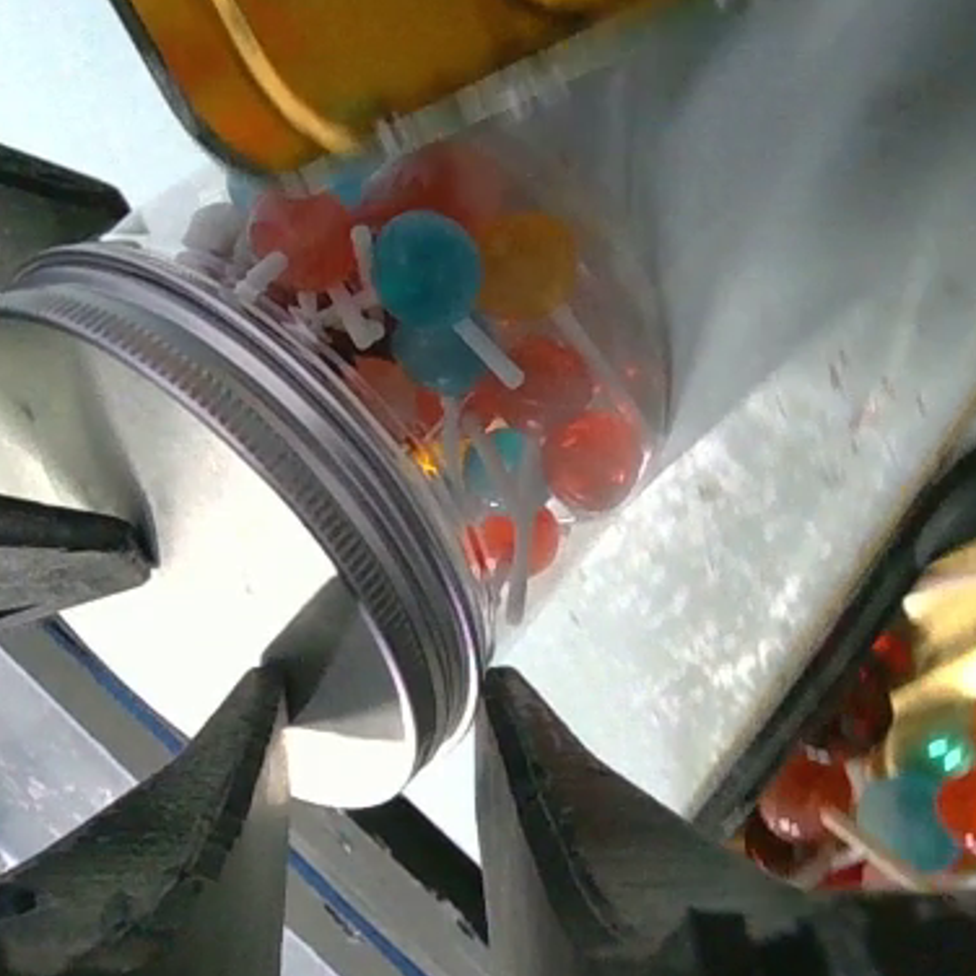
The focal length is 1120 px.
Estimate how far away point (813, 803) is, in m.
0.169
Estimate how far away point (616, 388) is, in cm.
14.5
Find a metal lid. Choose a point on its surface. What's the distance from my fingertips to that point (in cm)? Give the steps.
Where the fingertips would meet: at (385, 684), depth ≈ 14.9 cm
Metal lid: at (149, 406), depth ≈ 12.0 cm
Ahead = object depth − fingertip depth = 12.0 − 14.9 = -2.9 cm
Right of the fingertips ≈ -2.5 cm
Down from the fingertips ≈ -3.3 cm
Distance = √(ahead² + right² + down²) = √((-2.9)² + (-2.5)² + (-3.3)²) = 5.1 cm
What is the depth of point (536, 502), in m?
0.137
